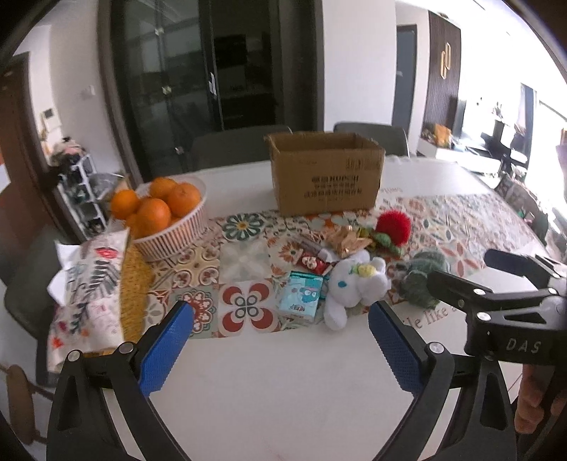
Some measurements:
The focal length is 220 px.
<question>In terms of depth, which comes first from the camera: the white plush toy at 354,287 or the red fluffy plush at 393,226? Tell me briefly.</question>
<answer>the white plush toy</answer>
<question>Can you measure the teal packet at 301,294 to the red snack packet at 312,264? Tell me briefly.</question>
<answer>~0.072 m</answer>
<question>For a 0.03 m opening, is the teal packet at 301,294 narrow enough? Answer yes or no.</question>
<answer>No</answer>
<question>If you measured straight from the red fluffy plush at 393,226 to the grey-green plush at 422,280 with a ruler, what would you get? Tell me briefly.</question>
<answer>Just about 0.123 m.</answer>
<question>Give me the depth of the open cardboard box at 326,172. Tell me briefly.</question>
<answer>Close to 0.409 m.</answer>
